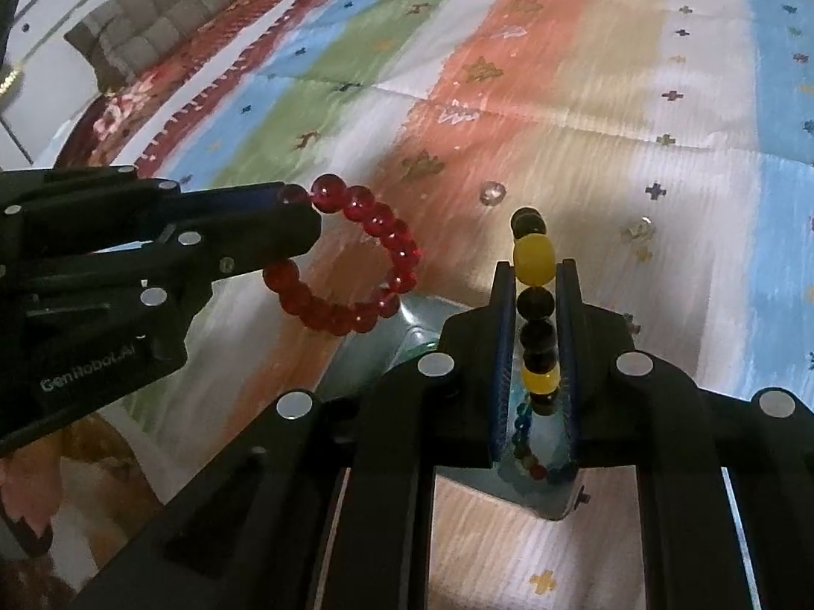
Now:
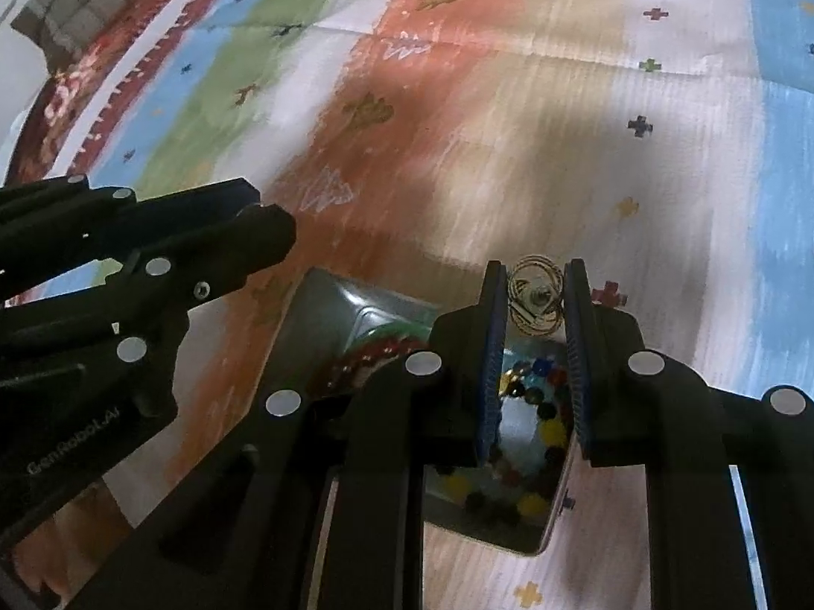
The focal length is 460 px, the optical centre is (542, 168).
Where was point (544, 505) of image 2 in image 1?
[562, 499]
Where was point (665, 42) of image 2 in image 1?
[679, 119]
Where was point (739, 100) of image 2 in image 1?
[740, 170]
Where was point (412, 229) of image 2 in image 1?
[459, 265]
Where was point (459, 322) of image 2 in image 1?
on the gripper
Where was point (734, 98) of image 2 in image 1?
[735, 168]
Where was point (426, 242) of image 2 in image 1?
[471, 278]
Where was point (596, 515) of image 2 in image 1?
[605, 513]
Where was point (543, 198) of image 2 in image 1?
[572, 245]
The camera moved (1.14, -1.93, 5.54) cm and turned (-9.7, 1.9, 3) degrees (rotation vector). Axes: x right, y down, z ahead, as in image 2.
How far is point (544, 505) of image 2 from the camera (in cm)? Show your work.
Match in image 1: (562, 499)
Lens distortion: too large to triangulate
Depth: about 17.2 cm
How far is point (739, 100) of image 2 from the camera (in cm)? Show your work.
Match in image 1: (740, 170)
Lens distortion: too large to triangulate
Depth: about 29.6 cm
